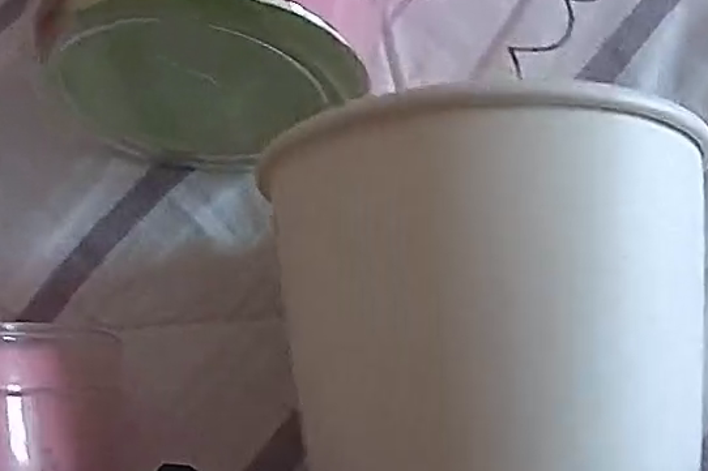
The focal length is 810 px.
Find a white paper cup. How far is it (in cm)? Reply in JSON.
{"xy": [487, 252], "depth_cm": 9.6}
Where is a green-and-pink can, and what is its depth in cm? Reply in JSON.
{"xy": [212, 11], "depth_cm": 11.6}
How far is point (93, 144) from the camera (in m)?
0.16
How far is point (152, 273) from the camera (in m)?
0.16
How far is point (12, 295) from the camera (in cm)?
15.2
